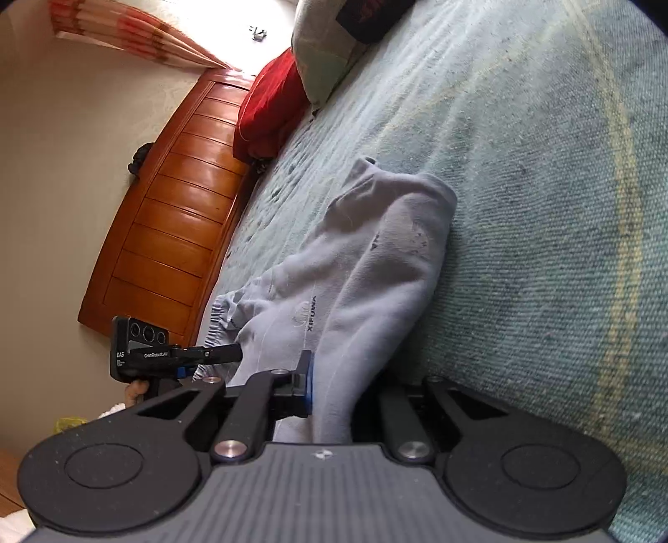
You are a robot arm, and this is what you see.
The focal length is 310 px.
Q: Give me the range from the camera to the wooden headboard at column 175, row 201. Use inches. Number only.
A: 47.0
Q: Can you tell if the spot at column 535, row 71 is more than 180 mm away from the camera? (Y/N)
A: N
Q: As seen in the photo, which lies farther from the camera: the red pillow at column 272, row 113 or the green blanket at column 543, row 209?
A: red pillow
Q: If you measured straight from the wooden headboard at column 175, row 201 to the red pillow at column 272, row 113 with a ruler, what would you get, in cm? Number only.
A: 60.9
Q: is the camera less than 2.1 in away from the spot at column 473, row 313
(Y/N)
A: N
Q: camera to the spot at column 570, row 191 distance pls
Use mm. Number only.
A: 64
